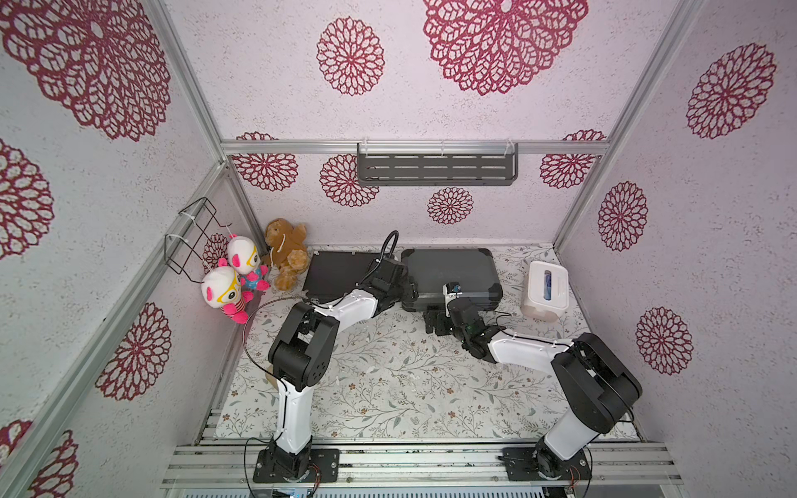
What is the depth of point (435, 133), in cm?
93.6
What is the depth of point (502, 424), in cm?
82.1
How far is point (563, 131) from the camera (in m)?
0.93
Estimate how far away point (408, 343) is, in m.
0.97
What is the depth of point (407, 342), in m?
0.97
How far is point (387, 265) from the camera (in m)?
0.79
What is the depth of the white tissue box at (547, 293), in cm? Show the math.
Endpoints: (542, 322), (552, 264)
True size ≈ 20.6 cm
Apparent size = sqrt((552 - 542)^2 + (322 - 264)^2) = 59 px
Focal length ≈ 310 px
Distance from the camera = focal length * true size / apparent size = 310 * 20.6 / 59 = 108.2 cm
